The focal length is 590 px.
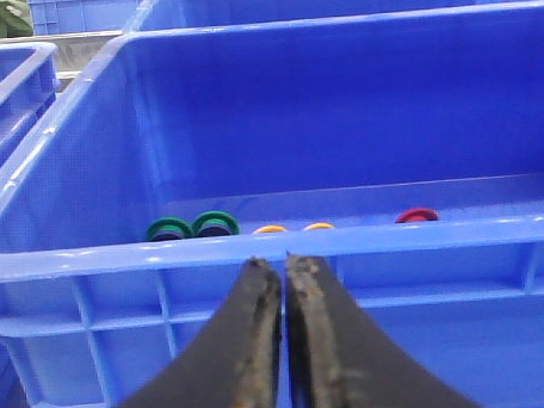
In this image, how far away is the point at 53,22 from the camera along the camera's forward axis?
4.499 feet

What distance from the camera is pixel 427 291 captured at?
220 mm

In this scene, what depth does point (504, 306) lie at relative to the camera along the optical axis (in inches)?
8.93

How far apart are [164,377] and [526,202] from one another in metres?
0.494

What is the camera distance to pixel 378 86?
496 millimetres

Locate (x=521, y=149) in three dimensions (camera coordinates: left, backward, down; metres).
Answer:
(-0.228, -0.533, -0.050)

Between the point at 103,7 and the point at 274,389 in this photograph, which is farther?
the point at 103,7

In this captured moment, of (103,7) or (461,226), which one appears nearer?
(461,226)

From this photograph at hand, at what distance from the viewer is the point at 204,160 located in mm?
525

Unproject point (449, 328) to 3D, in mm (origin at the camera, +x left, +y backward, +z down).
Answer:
(-69, -233, 48)

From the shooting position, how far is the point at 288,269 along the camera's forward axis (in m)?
0.110

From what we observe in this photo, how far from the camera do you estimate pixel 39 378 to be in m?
0.243

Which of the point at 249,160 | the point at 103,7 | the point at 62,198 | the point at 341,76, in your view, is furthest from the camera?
the point at 103,7

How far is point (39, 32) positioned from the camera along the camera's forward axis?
138.4 centimetres

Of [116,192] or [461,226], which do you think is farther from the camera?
[116,192]

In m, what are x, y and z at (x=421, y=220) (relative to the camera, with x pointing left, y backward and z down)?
(-0.113, -0.445, 0.012)

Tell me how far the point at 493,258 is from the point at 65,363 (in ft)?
0.547

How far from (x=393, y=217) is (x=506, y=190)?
4.44 inches

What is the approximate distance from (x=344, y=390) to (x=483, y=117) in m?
0.491

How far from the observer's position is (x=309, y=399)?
8.6 cm

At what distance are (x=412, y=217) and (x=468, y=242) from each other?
0.247 meters

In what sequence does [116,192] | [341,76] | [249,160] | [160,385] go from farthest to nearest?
[249,160], [341,76], [116,192], [160,385]

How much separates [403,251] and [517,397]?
101 mm
